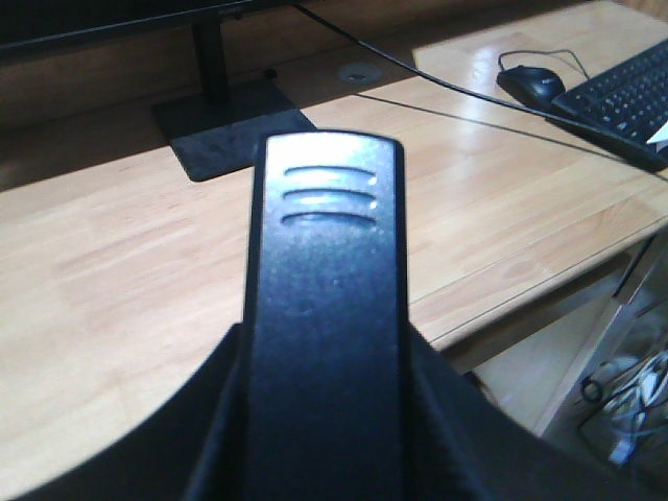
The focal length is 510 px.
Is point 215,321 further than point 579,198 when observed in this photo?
No

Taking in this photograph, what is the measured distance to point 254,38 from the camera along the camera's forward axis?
75.5 cm

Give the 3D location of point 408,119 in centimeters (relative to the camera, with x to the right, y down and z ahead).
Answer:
(11.8, -14.8, 68.8)

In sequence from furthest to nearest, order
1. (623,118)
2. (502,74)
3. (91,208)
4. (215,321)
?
(502,74) → (623,118) → (91,208) → (215,321)

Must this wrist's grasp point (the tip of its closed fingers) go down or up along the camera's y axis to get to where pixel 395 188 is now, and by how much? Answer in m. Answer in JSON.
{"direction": "up", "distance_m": 0.039}

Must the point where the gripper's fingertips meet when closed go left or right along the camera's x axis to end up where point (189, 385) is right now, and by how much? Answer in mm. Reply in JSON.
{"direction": "left", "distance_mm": 23}

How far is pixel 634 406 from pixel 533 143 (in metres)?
0.815

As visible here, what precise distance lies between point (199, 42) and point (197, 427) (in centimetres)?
63.6

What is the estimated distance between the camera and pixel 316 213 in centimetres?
10.3

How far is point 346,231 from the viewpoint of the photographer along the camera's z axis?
0.101 meters

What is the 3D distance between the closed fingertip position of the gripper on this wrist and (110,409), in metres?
0.323

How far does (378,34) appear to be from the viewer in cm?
87.2

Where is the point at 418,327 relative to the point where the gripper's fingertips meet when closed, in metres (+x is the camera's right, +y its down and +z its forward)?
(0.082, 0.052, 0.316)

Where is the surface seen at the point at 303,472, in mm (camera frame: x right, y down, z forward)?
(-3, 39, 83)

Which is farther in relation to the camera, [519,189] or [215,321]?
[519,189]

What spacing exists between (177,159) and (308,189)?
545 mm

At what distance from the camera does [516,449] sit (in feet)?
0.228

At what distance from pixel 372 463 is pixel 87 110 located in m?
0.718

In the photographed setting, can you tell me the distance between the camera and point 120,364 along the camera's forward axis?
16.27 inches

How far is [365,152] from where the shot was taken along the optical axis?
0.355 feet

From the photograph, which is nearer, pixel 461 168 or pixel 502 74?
pixel 461 168

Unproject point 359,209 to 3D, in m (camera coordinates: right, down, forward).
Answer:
(0.008, -0.004, 0.103)

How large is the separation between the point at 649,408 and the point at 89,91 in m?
1.258

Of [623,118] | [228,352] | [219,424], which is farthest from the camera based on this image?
[623,118]

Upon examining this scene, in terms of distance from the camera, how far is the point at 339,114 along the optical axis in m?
0.695

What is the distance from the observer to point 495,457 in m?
0.067

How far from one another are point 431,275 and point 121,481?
0.439m
